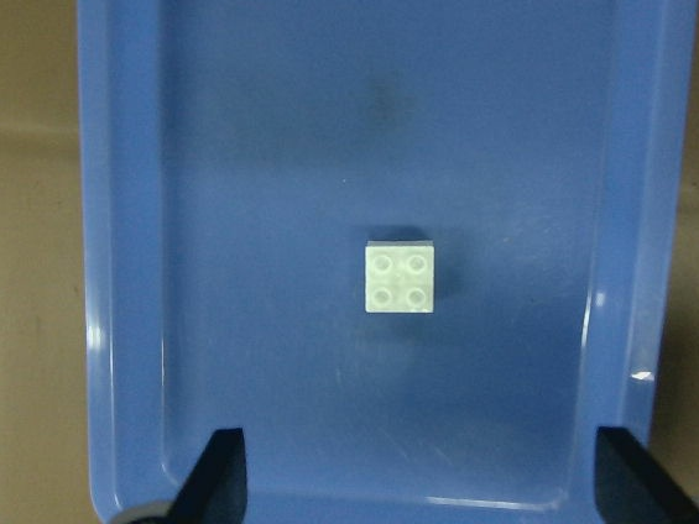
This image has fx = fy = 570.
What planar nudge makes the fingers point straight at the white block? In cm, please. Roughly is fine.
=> left: 0 cm and up: 2 cm
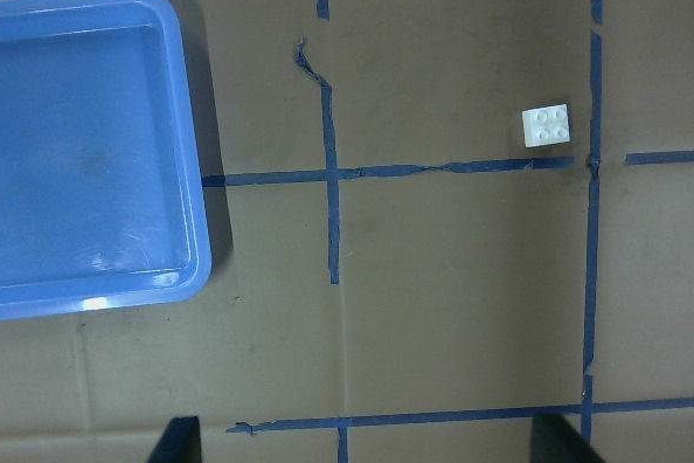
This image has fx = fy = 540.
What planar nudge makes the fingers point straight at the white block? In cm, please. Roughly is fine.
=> right: 18 cm and up: 12 cm
